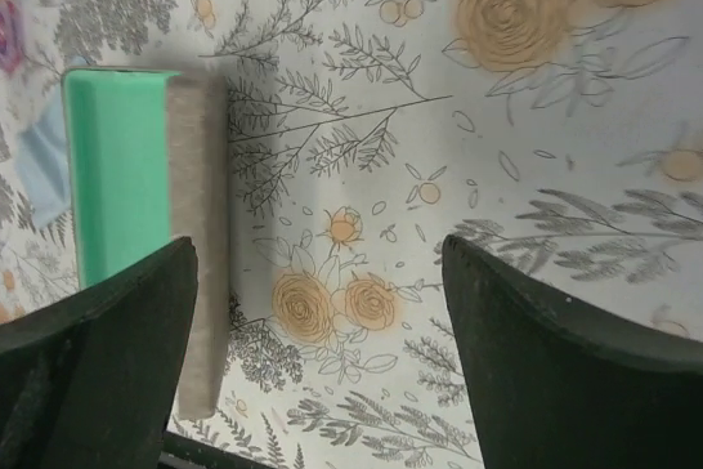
1. Which way must you shift to be aligned with the floral-printed table covering: left or right?
right
2. For this image, determine the depth of the light-blue cloth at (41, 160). Measure in cm.
37.3
3. How far is the floral-printed table covering in front of your fingers, counting only the gripper's forward direction (cm)?
8.0
4. What left-right shift would put the TCP in line with the light-blue cloth (cm)? Use signs: + is right.
-20.7
